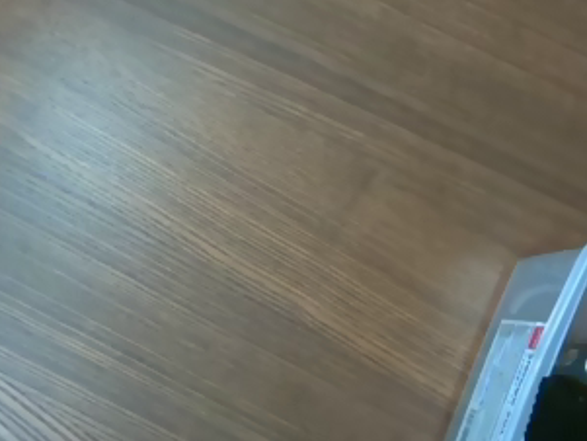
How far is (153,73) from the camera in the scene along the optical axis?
390 millimetres

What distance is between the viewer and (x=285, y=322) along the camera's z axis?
385mm

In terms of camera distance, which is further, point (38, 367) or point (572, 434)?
point (38, 367)

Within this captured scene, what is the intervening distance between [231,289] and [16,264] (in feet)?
0.43

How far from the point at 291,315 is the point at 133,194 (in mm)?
121

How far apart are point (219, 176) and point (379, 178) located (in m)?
0.10

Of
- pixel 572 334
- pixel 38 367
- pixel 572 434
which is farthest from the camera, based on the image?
pixel 572 334

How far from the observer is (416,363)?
1.279ft

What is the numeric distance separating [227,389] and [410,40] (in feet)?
0.80

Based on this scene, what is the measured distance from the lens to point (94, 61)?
388 mm

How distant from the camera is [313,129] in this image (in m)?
0.40

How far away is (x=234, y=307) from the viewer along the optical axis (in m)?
0.38

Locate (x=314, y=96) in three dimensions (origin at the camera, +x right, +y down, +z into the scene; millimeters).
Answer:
(13, -78, 398)

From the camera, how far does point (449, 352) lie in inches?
15.44

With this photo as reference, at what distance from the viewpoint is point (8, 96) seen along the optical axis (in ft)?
1.25

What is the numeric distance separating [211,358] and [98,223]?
0.11 m

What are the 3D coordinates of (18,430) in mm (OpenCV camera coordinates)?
(-162, 124, 366)

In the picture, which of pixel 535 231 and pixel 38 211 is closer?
pixel 38 211

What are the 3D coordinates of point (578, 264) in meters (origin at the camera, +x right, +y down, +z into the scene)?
(0.129, 0.020, 0.302)

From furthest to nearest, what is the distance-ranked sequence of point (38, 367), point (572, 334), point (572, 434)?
point (572, 334), point (38, 367), point (572, 434)

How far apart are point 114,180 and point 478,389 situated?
0.805 ft

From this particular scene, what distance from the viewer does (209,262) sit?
0.38 meters

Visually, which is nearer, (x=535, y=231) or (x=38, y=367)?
(x=38, y=367)
